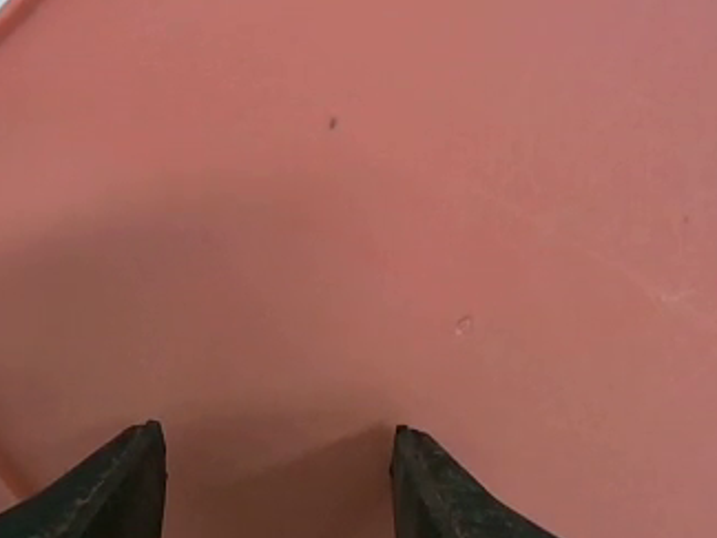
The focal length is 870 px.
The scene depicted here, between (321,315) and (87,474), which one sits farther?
(321,315)

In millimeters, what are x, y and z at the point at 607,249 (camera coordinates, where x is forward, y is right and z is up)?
(147, 41, 3)

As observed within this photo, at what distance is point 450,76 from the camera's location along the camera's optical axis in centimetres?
15.3

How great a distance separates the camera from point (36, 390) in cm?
15.7

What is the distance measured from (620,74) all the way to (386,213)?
0.148ft

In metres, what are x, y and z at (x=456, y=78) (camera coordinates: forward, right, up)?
(0.153, 0.017, 0.032)

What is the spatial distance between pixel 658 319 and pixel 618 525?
0.035m

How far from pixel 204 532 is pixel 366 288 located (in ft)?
0.171

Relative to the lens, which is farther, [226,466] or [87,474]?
[226,466]

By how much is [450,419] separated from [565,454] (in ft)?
0.065

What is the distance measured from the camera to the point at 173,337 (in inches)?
6.05

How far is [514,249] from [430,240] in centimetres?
1.4

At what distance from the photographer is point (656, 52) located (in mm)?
149

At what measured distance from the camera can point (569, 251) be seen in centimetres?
14.7

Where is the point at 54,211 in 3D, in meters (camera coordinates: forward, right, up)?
(0.159, -0.056, 0.011)

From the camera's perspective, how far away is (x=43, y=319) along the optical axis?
15.8 cm

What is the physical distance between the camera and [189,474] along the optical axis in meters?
0.152

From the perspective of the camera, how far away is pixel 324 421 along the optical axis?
14.9 cm

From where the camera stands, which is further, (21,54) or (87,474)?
(21,54)

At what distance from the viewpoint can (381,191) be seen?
0.498 ft

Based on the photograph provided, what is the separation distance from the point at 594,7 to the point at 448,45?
0.025 m
